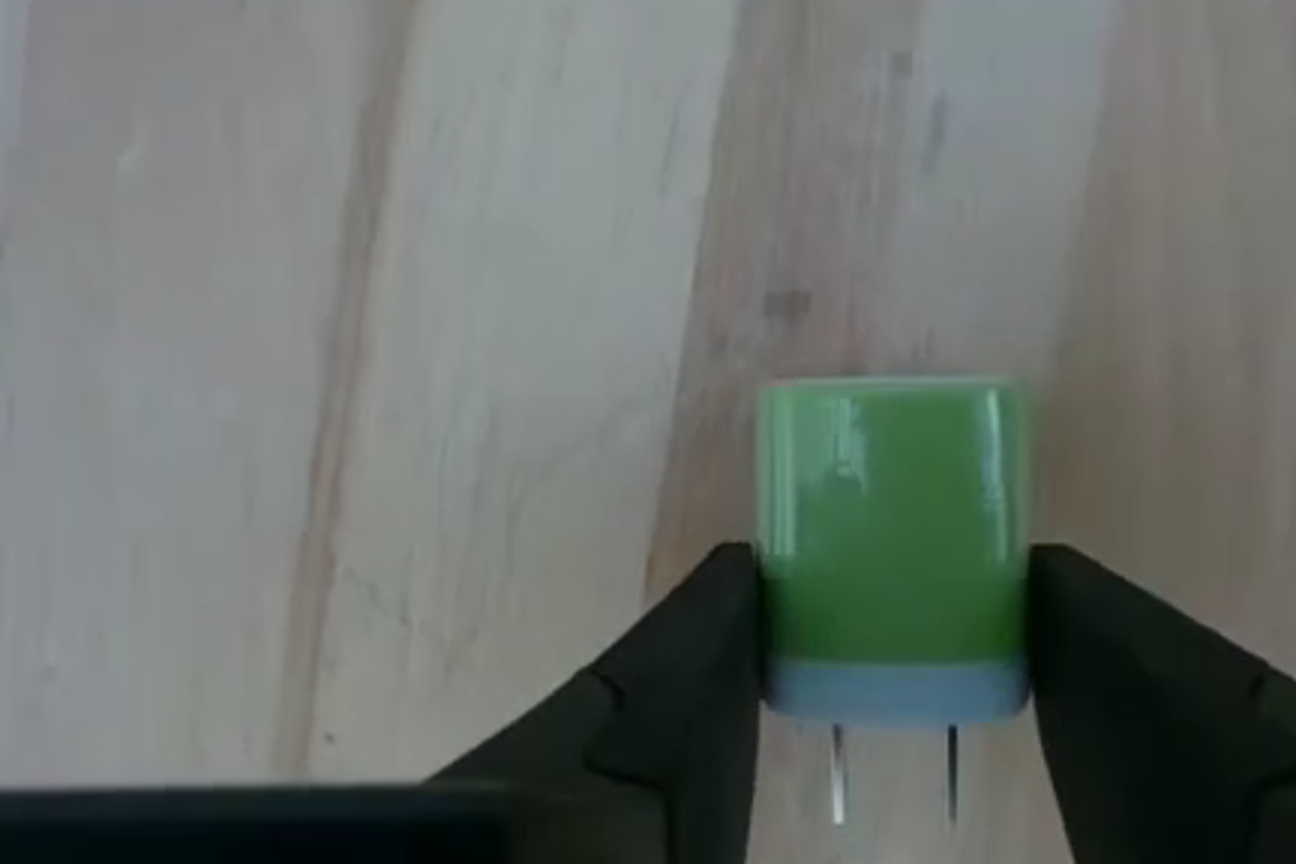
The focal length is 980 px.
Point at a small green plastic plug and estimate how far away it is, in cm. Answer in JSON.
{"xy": [886, 550], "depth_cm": 9.5}
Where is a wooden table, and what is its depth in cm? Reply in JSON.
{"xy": [190, 310], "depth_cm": 12.7}
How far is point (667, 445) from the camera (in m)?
0.12
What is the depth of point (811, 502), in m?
0.10
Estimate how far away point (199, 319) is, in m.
0.13
